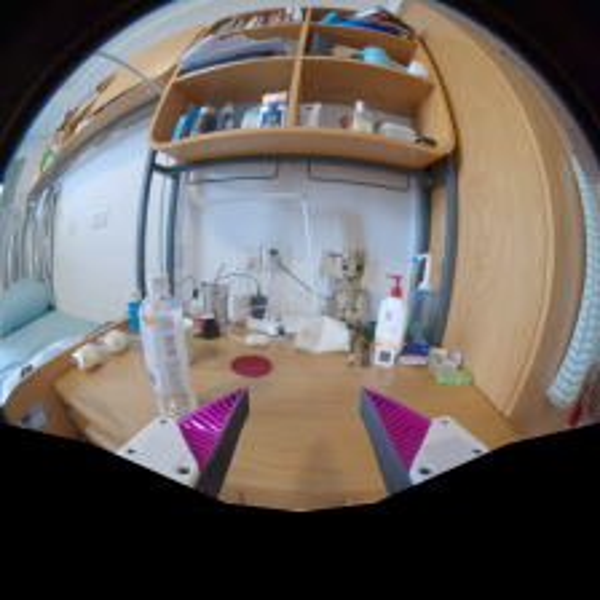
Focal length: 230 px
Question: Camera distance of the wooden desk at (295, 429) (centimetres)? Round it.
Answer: 30

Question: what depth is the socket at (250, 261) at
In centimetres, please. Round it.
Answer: 74

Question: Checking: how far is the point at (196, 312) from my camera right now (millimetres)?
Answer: 721

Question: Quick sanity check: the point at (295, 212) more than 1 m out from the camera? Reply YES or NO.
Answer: NO

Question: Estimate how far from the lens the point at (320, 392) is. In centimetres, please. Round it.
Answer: 40

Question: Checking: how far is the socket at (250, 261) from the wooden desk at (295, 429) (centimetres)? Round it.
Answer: 56

